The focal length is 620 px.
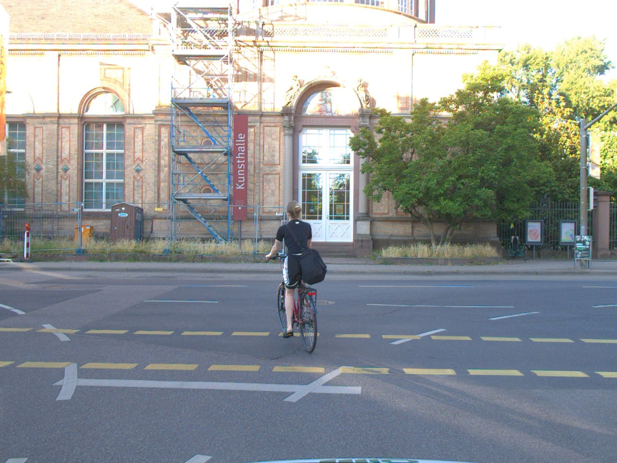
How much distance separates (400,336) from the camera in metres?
8.66

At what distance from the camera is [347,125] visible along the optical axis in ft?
97.2

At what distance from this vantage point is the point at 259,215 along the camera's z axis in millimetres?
29643

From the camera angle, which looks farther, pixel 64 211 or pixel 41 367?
pixel 64 211

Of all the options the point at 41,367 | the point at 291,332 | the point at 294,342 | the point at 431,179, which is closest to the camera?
the point at 41,367

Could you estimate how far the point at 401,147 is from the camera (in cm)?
2602

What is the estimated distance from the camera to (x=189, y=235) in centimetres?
2976

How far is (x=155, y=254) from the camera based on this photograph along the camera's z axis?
25.4m

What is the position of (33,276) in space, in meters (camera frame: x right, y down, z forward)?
(-8.43, 1.31, 19.50)

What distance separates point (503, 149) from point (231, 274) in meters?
11.9

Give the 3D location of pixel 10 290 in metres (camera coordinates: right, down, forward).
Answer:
(-6.81, 1.29, 14.57)

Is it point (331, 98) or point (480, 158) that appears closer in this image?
point (480, 158)

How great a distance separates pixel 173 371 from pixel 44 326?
4010mm

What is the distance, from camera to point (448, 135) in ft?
79.2

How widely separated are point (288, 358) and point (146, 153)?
25.0 metres

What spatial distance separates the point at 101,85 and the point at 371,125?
13.4 meters

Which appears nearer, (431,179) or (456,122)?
(431,179)

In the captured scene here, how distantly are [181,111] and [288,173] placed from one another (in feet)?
18.9

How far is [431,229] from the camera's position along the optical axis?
26.9 meters

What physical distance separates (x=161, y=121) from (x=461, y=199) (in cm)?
1446

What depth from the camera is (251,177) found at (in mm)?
29650

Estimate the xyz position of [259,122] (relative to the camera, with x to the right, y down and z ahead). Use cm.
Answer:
(-230, -494, 2966)

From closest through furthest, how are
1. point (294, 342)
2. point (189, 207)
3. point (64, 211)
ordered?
point (294, 342) → point (189, 207) → point (64, 211)
